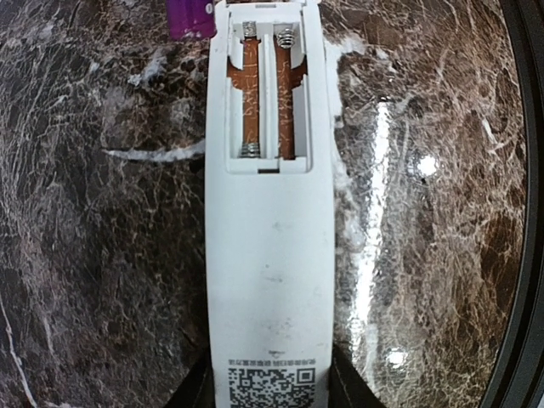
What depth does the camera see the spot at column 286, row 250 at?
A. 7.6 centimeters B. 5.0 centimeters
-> A.
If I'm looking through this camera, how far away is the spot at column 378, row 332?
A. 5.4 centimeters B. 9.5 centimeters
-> B.
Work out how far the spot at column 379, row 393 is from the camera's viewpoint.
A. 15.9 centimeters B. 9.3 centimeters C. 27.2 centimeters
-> B.
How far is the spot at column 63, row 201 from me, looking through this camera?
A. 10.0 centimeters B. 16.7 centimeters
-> A.
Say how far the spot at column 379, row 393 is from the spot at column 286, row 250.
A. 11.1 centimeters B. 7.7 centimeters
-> B.
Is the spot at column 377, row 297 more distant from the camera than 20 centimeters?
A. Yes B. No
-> B.
